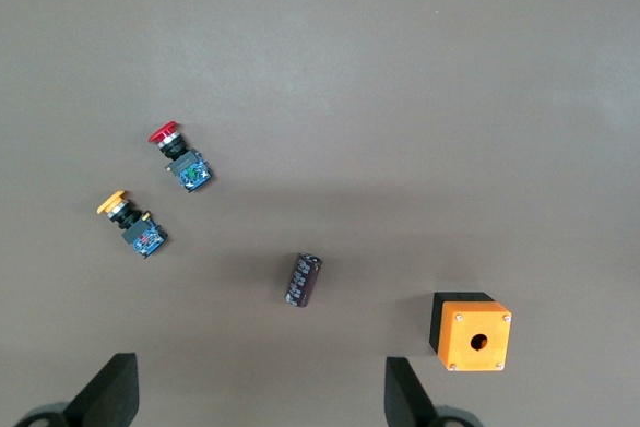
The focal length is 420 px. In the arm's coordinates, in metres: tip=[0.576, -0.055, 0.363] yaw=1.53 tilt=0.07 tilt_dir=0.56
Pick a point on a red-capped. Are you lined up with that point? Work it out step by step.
Red-capped: at (167, 130)
Going straight down, the gripper lands at: (269, 211)
Error right in the image ≈ -0.112 m
Error up in the image ≈ 0.100 m
Image right, in the arm's axes = (cos(yaw), sin(yaw)) = (cos(1.53), sin(1.53)) = (0.041, 0.999)
Image up, in the arm's axes = (-sin(yaw), cos(yaw)) = (-0.999, 0.041)
Move = error right · image right + error up · image up = -0.112 · (0.041, 0.999) + 0.100 · (-0.999, 0.041) = (-0.104, -0.108) m
New position = tip + move = (0.576, -0.055) + (-0.104, -0.108) = (0.472, -0.163) m
Distance to move = √((-0.104)² + (-0.108)²) = 0.150 m
Lined up (within 0.02 m)? 0.150 ≥ 0.02, so no
